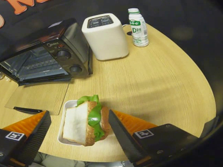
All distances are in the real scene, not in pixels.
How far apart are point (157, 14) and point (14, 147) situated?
0.867 meters

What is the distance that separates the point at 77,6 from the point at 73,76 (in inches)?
20.32

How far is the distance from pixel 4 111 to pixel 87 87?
0.442 m

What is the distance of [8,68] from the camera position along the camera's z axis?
1.057 feet

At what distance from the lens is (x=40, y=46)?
0.762ft

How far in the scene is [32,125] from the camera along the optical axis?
3.53 inches

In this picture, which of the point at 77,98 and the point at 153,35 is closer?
the point at 77,98

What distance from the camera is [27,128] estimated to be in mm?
82

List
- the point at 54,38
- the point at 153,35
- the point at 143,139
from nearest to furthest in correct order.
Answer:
the point at 143,139
the point at 54,38
the point at 153,35

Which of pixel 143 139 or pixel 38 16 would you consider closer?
pixel 143 139

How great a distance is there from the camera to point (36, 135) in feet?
0.260

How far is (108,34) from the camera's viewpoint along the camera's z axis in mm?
315

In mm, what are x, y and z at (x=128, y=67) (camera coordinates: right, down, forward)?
(59, -58, 374)

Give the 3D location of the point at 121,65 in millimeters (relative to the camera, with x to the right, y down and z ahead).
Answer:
(36, -67, 384)

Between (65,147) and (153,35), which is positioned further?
(153,35)

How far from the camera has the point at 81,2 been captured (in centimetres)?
48.0

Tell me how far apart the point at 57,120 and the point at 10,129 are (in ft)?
0.816

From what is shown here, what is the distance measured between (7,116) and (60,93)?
0.305m

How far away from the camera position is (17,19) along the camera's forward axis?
450 mm

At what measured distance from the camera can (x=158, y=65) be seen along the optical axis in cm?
35.6

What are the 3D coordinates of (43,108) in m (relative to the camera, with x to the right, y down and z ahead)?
(-0.224, 0.104, 0.329)

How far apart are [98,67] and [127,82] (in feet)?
0.420

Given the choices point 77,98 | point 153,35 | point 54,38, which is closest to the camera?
point 54,38
